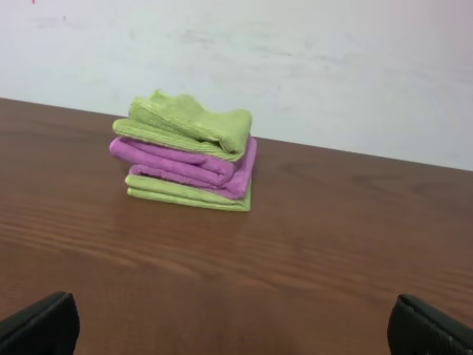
To be level with the light green cloth near (170, 122), the gripper must still advance thirty-one centimetres.
The light green cloth near (170, 122) is positioned to the gripper's left.
